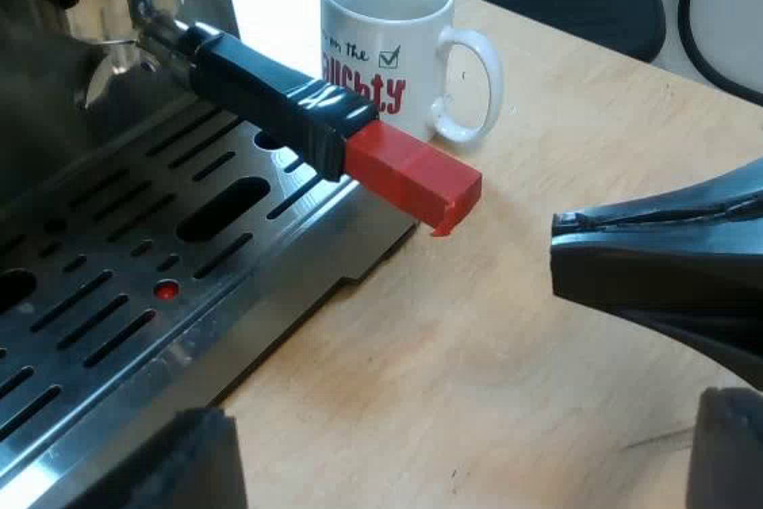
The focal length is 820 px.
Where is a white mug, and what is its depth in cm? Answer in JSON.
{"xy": [388, 35], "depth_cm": 47.0}
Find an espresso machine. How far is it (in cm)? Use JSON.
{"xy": [172, 234], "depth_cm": 38.4}
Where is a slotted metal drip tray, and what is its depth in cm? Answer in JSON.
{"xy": [199, 232], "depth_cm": 39.6}
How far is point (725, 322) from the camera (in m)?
0.24
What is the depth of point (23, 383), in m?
0.32
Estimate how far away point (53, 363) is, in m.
0.33
